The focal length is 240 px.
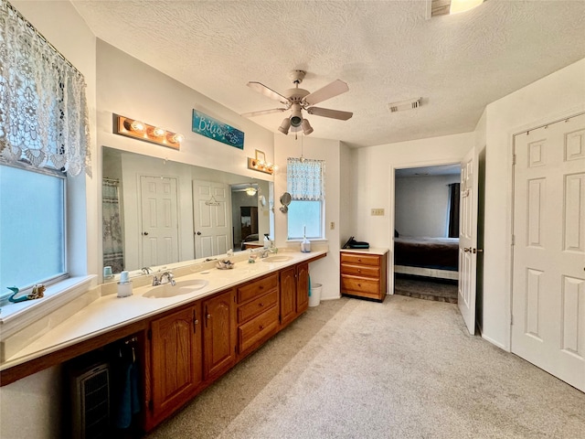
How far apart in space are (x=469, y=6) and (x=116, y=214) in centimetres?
256

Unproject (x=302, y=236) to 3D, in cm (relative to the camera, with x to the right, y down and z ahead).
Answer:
(15, 26, 368)

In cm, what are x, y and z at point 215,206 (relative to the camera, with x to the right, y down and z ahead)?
(-83, -14, 255)

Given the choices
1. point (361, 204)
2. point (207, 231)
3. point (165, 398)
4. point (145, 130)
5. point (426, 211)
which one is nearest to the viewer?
point (165, 398)

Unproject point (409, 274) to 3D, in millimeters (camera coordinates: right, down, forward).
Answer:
(2426, 1142, 4867)

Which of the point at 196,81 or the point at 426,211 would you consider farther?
the point at 426,211

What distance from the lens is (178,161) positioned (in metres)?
2.14

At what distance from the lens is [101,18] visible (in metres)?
1.44

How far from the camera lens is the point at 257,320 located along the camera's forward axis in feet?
7.30

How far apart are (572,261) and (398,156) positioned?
8.13 feet

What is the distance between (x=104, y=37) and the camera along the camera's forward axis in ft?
5.18

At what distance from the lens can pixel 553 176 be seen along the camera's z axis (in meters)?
1.96

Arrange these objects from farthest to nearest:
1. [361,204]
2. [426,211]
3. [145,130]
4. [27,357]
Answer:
[426,211]
[361,204]
[145,130]
[27,357]

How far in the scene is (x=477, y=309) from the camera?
2.84m

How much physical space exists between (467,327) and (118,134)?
3920 millimetres

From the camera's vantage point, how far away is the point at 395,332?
2.69m

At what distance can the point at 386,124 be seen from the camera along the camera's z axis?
3125 mm

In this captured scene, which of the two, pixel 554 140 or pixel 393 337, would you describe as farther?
pixel 393 337

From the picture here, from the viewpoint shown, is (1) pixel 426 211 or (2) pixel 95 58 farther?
(1) pixel 426 211

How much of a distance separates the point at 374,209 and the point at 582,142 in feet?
8.08

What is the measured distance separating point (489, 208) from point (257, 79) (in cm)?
265

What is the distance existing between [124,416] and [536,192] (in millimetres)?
3435

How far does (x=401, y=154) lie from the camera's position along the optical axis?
386 centimetres
